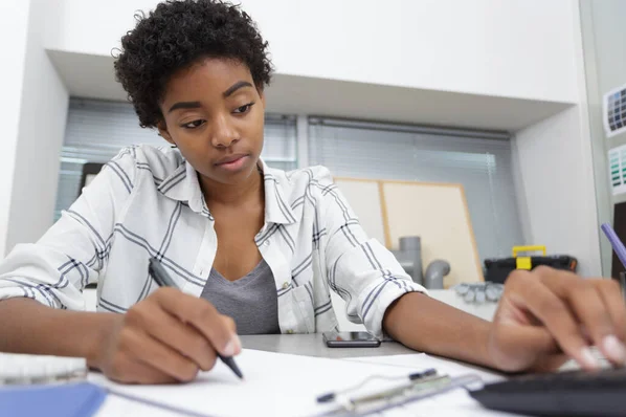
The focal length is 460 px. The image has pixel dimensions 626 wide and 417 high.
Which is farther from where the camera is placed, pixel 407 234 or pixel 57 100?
pixel 407 234

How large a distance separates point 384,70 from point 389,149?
0.45m

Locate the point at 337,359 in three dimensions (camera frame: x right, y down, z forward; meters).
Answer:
(0.03, 0.17, 0.51)

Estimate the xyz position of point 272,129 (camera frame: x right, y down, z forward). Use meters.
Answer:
(-0.19, -0.37, 2.13)

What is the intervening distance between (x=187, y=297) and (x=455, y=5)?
205 cm

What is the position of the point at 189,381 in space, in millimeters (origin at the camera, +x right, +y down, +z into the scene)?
(-108, 153, 403)

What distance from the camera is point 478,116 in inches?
87.0

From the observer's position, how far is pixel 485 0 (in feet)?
6.81

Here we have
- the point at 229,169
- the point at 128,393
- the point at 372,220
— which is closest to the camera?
the point at 128,393

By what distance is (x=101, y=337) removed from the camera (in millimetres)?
456

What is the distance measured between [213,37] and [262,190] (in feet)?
1.15

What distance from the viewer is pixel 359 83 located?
185cm

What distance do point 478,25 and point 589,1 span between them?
506 mm

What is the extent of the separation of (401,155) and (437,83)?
1.38 ft

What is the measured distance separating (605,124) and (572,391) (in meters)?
1.97

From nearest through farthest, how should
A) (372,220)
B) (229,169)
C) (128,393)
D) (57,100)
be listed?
(128,393)
(229,169)
(57,100)
(372,220)

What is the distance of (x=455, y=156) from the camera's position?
2.32 meters

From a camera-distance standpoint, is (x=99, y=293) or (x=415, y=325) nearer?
(x=415, y=325)

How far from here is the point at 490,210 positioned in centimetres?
229

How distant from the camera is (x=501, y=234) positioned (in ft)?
7.45

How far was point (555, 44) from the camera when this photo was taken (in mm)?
2111

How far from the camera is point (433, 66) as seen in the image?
1.94 m

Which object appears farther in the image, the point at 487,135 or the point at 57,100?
the point at 487,135
